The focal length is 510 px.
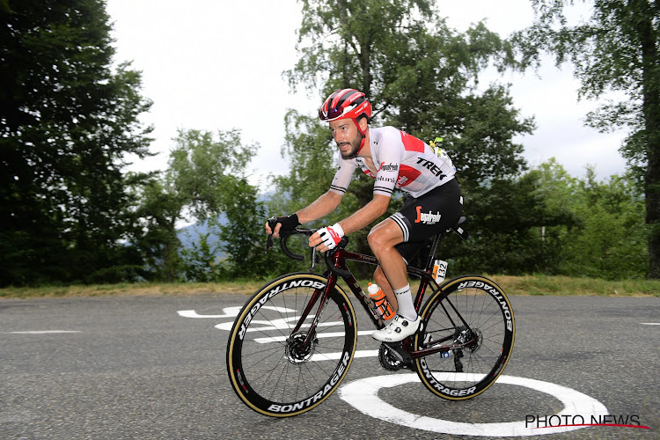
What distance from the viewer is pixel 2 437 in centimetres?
290

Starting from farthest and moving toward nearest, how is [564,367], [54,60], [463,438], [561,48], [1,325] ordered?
[561,48] > [54,60] > [1,325] > [564,367] > [463,438]

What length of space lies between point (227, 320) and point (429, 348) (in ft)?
14.5

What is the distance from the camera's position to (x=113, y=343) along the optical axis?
226 inches

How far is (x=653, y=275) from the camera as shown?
18.0 m

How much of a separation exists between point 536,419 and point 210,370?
2.66 m

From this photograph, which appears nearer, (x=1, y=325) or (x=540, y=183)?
(x=1, y=325)

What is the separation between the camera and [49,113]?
56.9ft

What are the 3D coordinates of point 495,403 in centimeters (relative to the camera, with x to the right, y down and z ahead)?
(117, 130, 357)

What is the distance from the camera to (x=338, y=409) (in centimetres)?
339

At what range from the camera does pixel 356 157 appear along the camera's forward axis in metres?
3.54

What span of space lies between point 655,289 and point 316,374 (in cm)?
1029

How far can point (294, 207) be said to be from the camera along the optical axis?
37.0 metres

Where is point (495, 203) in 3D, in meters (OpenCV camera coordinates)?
(7.87, -0.77, 23.98)

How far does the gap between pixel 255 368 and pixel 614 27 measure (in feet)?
66.5

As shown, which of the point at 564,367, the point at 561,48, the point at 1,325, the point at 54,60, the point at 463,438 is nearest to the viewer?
the point at 463,438

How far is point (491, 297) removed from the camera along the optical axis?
389 cm

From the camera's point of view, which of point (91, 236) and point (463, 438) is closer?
point (463, 438)

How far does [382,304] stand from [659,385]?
2.30m

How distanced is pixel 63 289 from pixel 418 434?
10475mm

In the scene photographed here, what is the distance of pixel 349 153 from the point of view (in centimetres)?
345

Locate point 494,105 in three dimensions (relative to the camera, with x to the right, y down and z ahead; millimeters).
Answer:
(7567, -5295, 23312)

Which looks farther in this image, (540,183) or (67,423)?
(540,183)
